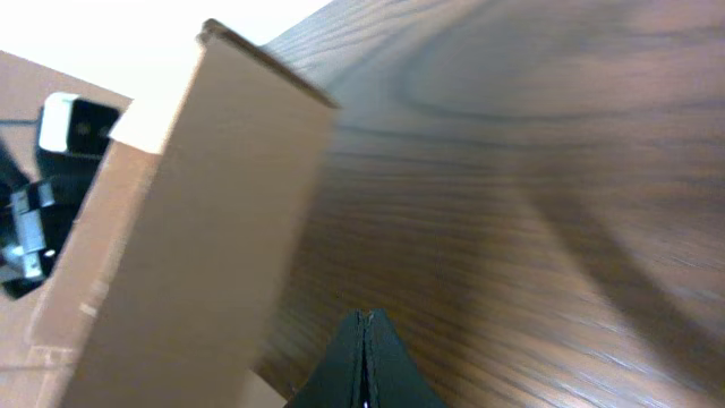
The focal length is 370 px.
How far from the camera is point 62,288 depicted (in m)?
0.207

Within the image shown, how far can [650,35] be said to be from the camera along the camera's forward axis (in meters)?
0.125

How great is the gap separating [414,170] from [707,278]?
12.2cm

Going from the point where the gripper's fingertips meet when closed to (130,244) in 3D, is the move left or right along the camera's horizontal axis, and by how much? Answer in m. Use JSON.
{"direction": "left", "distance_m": 0.059}

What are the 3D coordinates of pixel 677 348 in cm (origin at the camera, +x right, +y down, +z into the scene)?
(8.8, 4.0, 10.1)

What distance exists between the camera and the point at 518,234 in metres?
0.143

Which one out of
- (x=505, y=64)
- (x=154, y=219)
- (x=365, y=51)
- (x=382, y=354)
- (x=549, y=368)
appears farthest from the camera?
(x=365, y=51)

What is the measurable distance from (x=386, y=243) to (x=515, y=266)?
72 mm

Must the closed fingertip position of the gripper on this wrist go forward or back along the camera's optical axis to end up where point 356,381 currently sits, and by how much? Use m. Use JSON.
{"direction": "back", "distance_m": 0.033}

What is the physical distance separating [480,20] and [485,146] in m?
0.069

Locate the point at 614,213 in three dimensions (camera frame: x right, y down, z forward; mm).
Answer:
(84, 4, 120)

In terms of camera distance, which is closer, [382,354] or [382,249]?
[382,354]

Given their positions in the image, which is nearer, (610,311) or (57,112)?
(610,311)

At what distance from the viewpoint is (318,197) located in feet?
0.851

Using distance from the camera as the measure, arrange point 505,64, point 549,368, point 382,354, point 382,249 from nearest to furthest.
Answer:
1. point 382,354
2. point 549,368
3. point 505,64
4. point 382,249

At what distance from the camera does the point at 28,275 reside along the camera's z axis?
0.246 metres

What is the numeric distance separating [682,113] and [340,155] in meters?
0.179

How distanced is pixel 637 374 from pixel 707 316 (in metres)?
0.025

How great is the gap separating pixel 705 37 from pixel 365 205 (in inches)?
6.18

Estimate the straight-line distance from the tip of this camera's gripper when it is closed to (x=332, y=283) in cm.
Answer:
13.1

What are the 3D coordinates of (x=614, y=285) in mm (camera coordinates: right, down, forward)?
(81, 26, 115)

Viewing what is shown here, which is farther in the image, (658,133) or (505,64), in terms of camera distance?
(505,64)

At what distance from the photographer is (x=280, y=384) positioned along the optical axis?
0.786 feet

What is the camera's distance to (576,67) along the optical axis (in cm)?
14.1

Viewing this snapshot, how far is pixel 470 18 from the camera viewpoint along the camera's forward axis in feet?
0.623

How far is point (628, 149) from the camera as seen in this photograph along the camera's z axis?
0.121m

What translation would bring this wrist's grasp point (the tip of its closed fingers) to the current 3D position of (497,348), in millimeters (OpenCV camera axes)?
(53, 20, 43)
